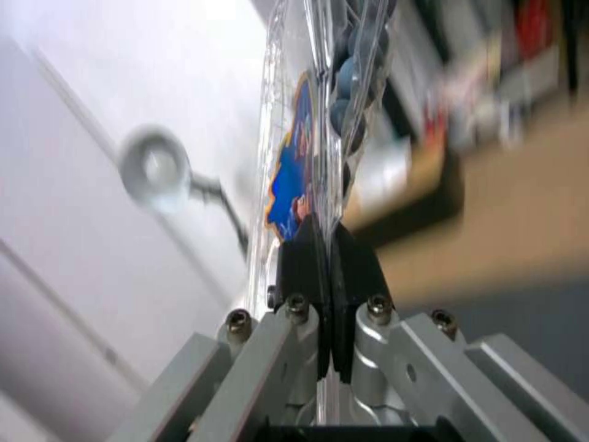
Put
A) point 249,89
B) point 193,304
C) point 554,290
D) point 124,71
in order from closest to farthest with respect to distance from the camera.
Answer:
point 554,290 → point 249,89 → point 124,71 → point 193,304

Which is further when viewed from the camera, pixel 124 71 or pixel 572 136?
pixel 124 71

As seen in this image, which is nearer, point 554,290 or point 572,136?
point 554,290

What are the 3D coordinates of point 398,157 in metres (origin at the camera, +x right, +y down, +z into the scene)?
(0.175, -0.085, 0.504)

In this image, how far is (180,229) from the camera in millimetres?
1216

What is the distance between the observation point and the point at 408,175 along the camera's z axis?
0.472 metres

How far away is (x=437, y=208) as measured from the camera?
471mm

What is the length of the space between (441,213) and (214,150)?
2.123ft

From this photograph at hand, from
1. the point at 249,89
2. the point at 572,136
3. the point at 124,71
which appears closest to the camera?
the point at 572,136

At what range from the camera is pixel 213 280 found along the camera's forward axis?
1.321 m

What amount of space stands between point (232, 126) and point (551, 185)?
0.679m

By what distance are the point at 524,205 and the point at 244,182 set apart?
696 mm

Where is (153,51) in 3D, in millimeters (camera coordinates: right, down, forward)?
(-384, -346, 784)

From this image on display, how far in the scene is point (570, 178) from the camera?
35.0cm

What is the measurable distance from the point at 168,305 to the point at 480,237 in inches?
46.98

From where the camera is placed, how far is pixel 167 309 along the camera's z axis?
1254 mm

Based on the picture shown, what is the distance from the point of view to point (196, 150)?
916 mm

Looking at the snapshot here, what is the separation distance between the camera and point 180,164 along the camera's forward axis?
1.869 feet

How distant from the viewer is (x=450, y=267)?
1.326 ft

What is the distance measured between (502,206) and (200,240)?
3.437ft

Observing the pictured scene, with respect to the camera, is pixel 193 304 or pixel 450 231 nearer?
pixel 450 231

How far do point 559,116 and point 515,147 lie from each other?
5.8 centimetres

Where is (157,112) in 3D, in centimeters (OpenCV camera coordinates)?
(-42.5, -25.7, 90.1)
